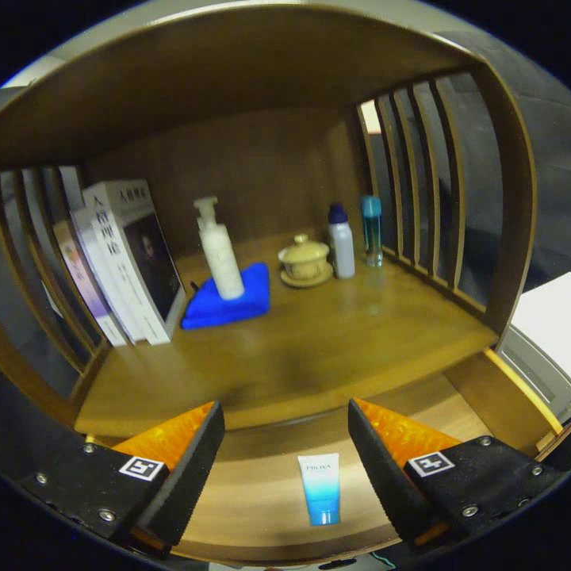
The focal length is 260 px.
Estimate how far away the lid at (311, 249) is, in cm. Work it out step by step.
Real size ≈ 7.6 cm
Opposite edges: (283, 249), (329, 249)
Size in the image = 329 - 283 = 46 px
Distance = focal length × real size / size in the image = 260 × 7.6 / 46 = 43.0 cm
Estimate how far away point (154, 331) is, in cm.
33.9
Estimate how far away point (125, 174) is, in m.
0.35
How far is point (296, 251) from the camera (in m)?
0.41
